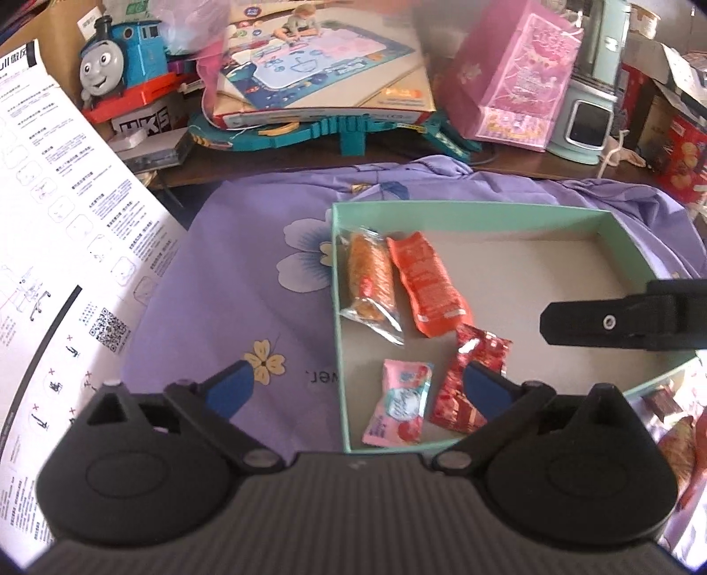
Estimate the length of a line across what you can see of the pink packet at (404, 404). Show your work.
Real size ≈ 3.6 cm
Edge pixels: (379, 400), (425, 409)
Size in the image = √((425 - 379)² + (409 - 400)²) = 47 px
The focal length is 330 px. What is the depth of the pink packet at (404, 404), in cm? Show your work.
Depth = focal length × real size / size in the image = 330 × 3.6 / 47 = 25.3 cm
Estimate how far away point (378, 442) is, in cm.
22.2
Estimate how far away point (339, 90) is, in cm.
40.5
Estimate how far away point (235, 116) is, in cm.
39.3
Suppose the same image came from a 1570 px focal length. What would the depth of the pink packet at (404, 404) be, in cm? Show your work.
Depth = focal length × real size / size in the image = 1570 × 3.6 / 47 = 120.3 cm
